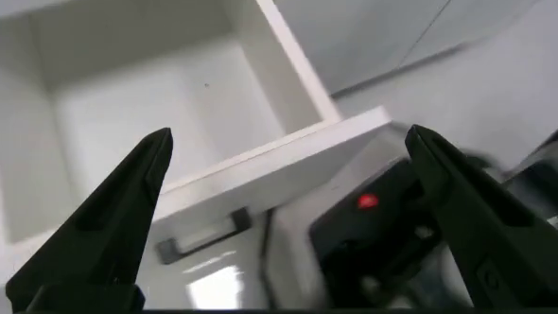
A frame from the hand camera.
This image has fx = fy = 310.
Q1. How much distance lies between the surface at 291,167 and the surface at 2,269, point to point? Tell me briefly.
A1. Roughly 22.2 centimeters.

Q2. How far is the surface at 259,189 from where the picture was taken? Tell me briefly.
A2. 28.9 centimeters, roughly.

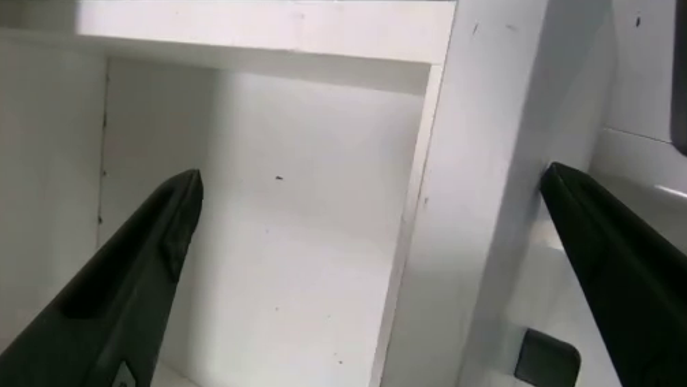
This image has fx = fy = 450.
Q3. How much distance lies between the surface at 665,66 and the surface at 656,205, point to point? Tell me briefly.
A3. Roughly 10.8 centimeters.

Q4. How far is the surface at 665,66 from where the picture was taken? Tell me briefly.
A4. 34.5 centimeters, roughly.

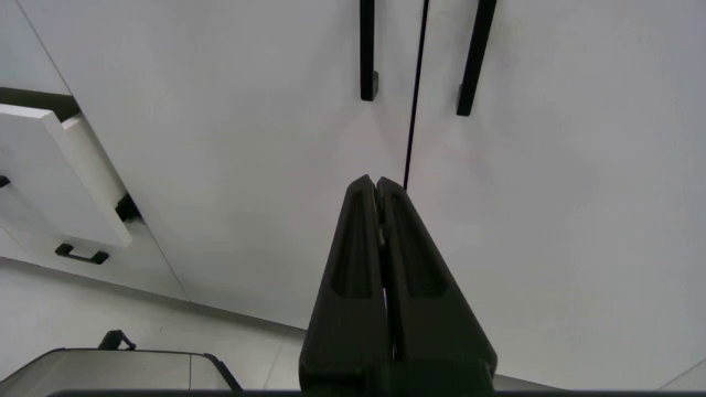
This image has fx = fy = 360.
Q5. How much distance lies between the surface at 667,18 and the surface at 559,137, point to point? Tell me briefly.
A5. Roughly 9.9 centimeters.

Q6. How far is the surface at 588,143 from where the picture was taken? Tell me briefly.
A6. 29.4 centimeters, roughly.

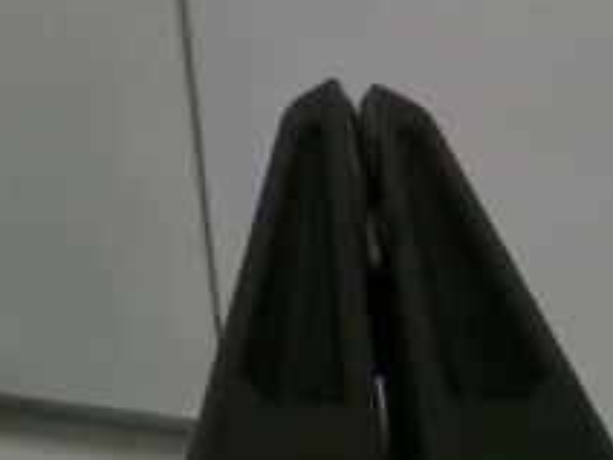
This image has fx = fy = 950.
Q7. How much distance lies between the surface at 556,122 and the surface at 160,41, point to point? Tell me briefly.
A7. Roughly 19.6 centimeters.

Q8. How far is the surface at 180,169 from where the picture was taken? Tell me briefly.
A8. 51.6 centimeters, roughly.

